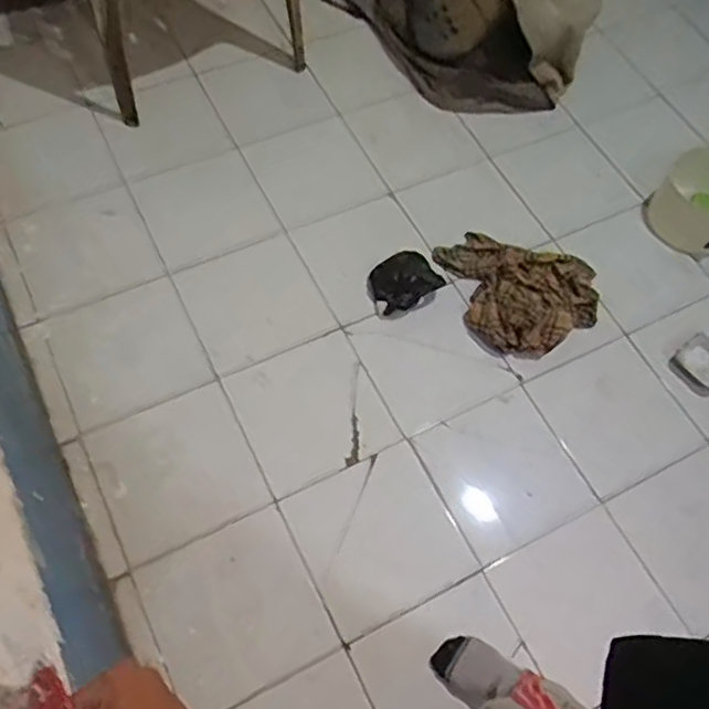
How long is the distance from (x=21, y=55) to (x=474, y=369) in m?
1.460

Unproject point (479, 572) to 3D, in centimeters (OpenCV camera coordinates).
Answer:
(24.6, 42.7, 135.3)

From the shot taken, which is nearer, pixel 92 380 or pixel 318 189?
pixel 92 380

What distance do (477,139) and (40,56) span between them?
1.225 m

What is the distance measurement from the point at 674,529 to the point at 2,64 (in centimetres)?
208.4

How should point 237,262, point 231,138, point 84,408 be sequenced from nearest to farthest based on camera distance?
1. point 84,408
2. point 237,262
3. point 231,138

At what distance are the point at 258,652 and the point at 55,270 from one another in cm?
100.7

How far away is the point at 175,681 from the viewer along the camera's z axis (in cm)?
125.5

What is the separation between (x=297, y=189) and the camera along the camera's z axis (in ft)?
6.172

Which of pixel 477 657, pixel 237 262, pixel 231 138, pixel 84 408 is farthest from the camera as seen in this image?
pixel 231 138

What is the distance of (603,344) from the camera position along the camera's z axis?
64.98 inches

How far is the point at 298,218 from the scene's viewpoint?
6.151 ft

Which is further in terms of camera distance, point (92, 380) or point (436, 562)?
point (92, 380)

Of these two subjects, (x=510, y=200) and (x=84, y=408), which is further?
(x=510, y=200)

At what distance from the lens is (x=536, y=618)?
1.352 metres

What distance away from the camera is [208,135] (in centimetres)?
202.1

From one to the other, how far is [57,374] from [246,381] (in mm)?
425

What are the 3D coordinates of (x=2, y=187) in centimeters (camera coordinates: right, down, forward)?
(-90.1, -42.8, 176.8)

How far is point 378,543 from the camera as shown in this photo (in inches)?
55.42

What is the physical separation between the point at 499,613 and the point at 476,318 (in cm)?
66.0

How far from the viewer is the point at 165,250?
171.8 centimetres

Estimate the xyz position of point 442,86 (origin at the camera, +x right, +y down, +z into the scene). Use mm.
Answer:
(267, -813, 2096)

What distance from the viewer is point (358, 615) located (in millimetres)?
1328
